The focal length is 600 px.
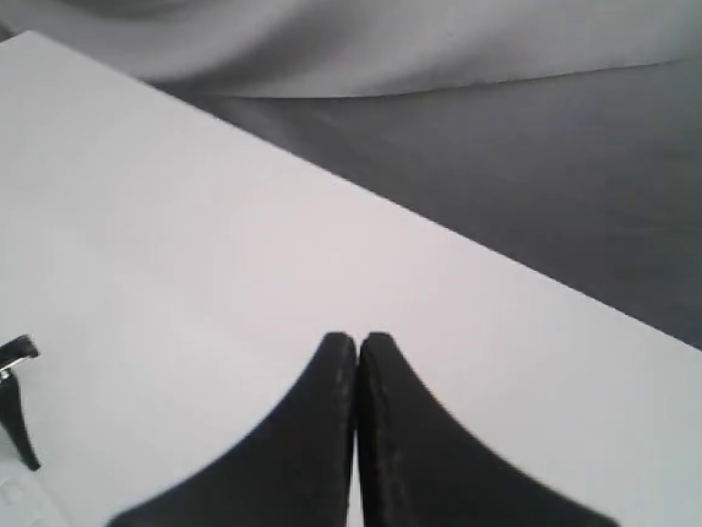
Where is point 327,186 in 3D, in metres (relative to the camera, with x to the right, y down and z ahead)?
(-0.027, -0.089, 0.695)

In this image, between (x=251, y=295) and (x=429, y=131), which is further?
(x=429, y=131)

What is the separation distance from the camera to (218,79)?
42.30 inches

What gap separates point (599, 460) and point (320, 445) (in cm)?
45.5

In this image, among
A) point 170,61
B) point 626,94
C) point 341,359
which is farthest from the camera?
point 170,61

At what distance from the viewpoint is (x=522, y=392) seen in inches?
20.03

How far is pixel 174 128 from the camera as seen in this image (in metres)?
0.789

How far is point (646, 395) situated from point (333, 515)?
0.515m

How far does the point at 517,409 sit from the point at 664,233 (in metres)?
0.430

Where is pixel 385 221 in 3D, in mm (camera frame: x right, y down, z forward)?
(37, -46, 650)

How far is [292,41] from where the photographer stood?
0.916 m

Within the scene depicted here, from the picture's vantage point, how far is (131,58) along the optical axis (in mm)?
1166

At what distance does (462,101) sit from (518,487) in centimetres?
80.2

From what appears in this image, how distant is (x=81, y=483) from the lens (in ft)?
1.549

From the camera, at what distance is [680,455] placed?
1.540 feet

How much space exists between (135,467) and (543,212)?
0.642 m

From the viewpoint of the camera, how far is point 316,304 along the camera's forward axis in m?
0.578

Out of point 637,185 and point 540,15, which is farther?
point 637,185

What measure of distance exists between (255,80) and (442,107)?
0.359 meters

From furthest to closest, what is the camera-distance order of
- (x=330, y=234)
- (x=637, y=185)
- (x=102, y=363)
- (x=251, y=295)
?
(x=637, y=185) → (x=330, y=234) → (x=251, y=295) → (x=102, y=363)

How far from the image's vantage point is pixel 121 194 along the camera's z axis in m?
0.701

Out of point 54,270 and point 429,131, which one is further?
point 429,131

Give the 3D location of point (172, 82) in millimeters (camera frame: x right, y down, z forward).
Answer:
(-345, -349, 1157)
